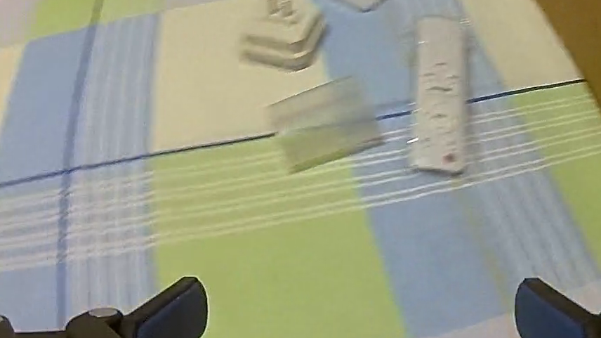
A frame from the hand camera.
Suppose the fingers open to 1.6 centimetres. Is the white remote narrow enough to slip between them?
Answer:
No.
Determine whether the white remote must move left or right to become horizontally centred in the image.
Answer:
Left.
